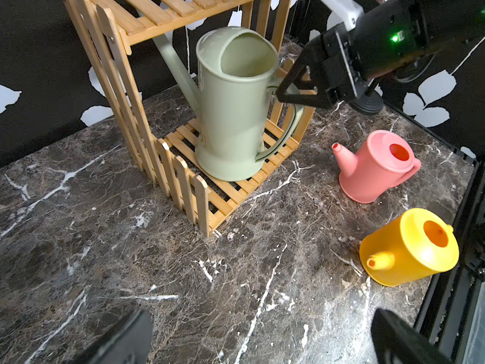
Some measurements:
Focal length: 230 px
Prompt: How deep is the top tier seen at (183,13) relative to the fingertips, in the gripper's pointing direction (cm)?
Response: Approx. 23 cm

Prompt: After a 27 cm push forward along its pointing axis, is the end effector still shy of the yellow can seen at (408,250)? Reply YES or NO.
Response: NO

Prompt: Sideways move to line up with the top tier seen at (183,13), please. Answer in cm.
Response: 8 cm left

Prompt: Tell me whether the top tier seen at (183,13) is above or below the gripper axis in the wrist view, and how far. Answer in cm.
Response: 13 cm up

